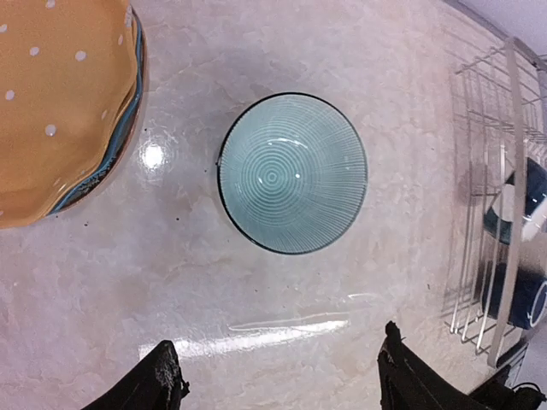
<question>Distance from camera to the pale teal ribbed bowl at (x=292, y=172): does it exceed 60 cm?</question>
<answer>no</answer>
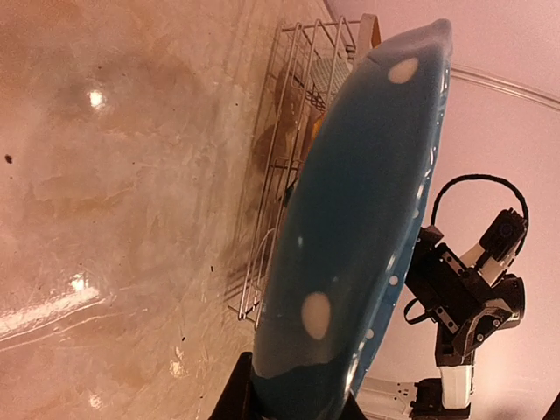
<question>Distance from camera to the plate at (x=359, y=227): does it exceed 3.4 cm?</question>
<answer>yes</answer>
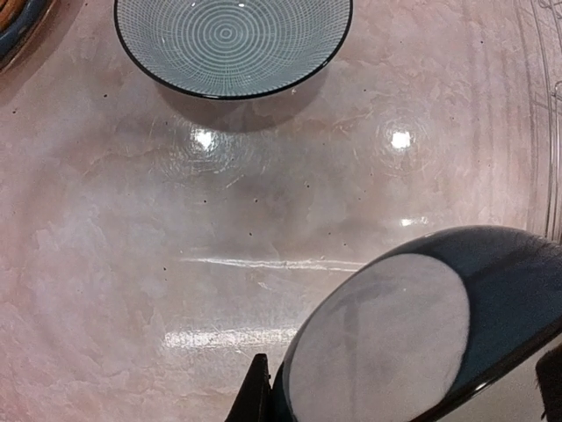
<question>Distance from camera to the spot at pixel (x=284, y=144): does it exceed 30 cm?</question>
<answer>no</answer>
